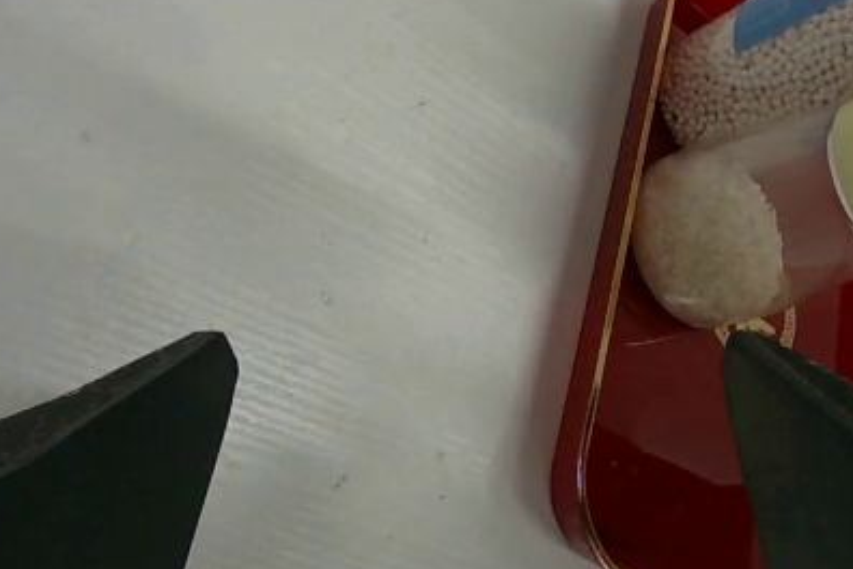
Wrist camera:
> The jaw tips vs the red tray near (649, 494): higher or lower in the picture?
higher
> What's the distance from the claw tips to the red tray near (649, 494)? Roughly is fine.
13 cm
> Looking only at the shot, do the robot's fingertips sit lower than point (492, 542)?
no
